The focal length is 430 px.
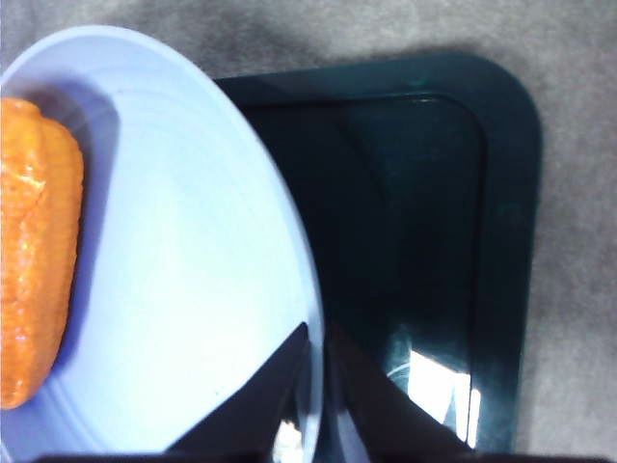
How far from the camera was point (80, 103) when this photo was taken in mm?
168

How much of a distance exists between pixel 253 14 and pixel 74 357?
16.8 centimetres

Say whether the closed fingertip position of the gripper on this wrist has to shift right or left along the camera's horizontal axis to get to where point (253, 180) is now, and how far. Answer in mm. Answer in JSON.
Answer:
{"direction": "left", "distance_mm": 21}

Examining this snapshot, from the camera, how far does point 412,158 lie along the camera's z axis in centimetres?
12.4

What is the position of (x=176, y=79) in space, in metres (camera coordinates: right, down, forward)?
(-0.044, -0.047, 0.138)

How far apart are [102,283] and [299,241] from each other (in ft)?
0.380

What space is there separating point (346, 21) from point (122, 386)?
0.556 feet

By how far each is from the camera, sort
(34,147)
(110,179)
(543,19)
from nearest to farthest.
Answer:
(543,19) < (34,147) < (110,179)

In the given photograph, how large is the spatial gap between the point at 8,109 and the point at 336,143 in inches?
4.82

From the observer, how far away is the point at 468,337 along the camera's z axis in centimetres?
12.2

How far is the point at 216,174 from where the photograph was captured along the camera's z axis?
0.148 metres

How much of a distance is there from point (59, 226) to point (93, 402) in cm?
8.6

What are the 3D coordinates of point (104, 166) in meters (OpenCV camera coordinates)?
(-0.086, -0.026, 0.177)

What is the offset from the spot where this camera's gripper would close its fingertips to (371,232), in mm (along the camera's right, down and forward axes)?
(16, -29, 10)

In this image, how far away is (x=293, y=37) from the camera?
5.47 inches

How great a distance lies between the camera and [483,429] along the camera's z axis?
121 millimetres

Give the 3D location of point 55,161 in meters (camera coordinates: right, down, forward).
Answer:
(-0.096, -0.025, 0.162)

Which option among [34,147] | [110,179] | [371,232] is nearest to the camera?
[371,232]

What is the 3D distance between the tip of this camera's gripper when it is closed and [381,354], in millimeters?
25

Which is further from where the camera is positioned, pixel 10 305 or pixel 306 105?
pixel 10 305

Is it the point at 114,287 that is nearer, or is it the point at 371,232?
the point at 371,232

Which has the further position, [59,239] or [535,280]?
[59,239]

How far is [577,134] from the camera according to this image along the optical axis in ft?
0.346

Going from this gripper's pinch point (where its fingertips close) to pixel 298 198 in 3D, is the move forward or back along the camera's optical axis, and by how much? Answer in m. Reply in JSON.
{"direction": "forward", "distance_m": 0.021}

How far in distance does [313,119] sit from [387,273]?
0.054m

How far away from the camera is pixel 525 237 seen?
11.0cm

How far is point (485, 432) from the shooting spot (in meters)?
0.120
